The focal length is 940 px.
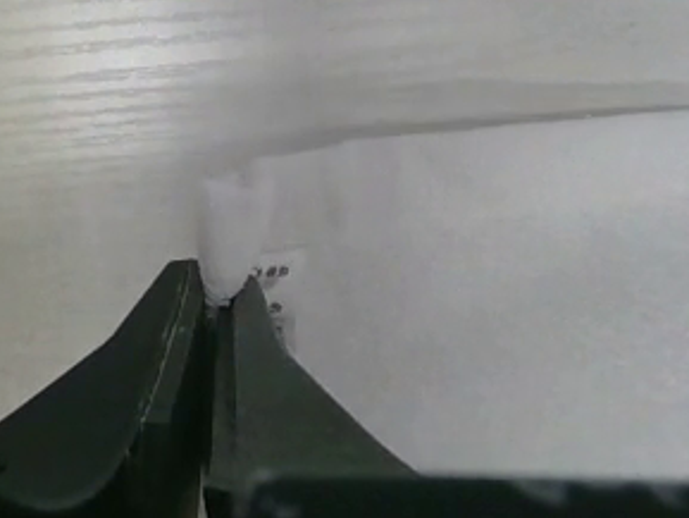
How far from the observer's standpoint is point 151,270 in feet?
0.603

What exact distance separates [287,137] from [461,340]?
0.173 feet

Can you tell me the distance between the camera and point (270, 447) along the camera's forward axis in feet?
0.263

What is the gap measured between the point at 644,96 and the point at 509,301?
0.154 ft

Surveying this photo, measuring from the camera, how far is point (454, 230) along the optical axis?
0.609ft

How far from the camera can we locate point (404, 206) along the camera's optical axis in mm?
183

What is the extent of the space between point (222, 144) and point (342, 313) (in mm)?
41

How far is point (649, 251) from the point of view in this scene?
0.627ft

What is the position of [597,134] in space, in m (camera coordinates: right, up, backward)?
(0.048, 0.024, -0.185)

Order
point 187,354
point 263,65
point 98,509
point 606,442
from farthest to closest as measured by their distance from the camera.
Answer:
point 606,442
point 263,65
point 187,354
point 98,509

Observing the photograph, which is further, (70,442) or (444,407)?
(444,407)

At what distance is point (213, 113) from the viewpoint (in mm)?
178

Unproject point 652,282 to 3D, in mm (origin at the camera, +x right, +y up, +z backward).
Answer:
(60, -4, -192)

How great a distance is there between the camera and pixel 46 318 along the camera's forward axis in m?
0.184

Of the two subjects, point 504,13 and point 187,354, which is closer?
point 187,354

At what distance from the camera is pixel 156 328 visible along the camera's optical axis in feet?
0.369

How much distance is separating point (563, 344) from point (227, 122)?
0.080 metres

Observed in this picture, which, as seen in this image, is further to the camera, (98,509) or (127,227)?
(127,227)

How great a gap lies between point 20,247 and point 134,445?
4.44 inches

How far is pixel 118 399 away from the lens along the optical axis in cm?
9.0

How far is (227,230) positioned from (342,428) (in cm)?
10.0

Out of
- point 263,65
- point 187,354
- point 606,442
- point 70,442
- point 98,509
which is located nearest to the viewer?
point 98,509

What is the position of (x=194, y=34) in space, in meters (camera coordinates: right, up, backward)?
(-0.029, 0.043, -0.174)
